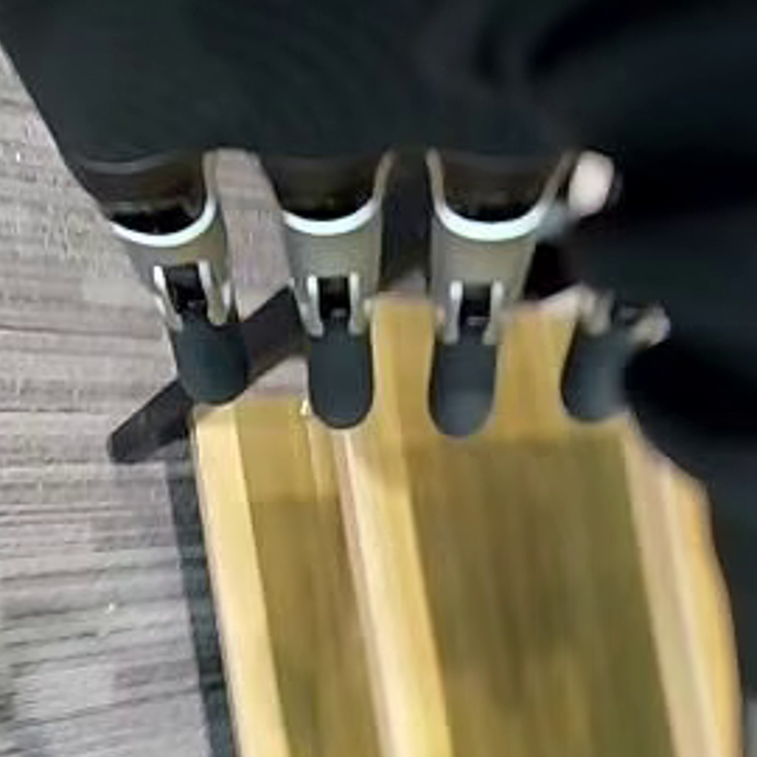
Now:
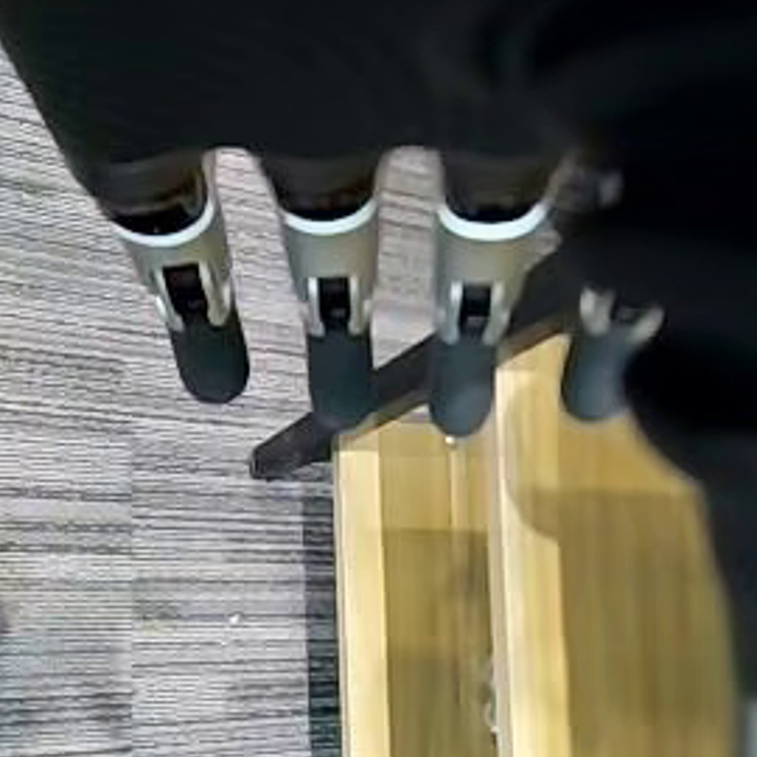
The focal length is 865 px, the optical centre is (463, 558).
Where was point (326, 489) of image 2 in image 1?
[189, 467]
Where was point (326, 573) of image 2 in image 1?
[198, 551]
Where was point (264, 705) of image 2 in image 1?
[153, 688]
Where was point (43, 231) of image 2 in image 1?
out of view
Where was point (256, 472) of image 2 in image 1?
[116, 457]
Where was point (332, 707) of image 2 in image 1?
[219, 683]
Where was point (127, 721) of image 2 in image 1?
[11, 723]
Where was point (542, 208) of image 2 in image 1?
on the gripper
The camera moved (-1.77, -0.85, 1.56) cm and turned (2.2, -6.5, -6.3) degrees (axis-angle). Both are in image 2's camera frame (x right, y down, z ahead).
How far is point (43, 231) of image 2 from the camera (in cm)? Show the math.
In image 1: out of view, so can't triangulate
Depth by eye ≈ 59.7 cm
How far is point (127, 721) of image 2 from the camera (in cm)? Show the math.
In image 1: (11, 723)
Lens distortion: small
Without the rotation = (11, 723) rotated by (-2.2, 6.5, 6.3) degrees = (111, 705)
Parallax in x = 111 - 127 = -16 px
Pixels from centre = 111 - 463 = -352 px
Depth = (focal length * move right - pixels from centre * move ahead) / parallax = (865 * (-1.77) - (-352) * 1.56) / (-16) = (-1531.05 - (-549.12)) / (-16) = -981.93 / (-16) = 61.4 cm
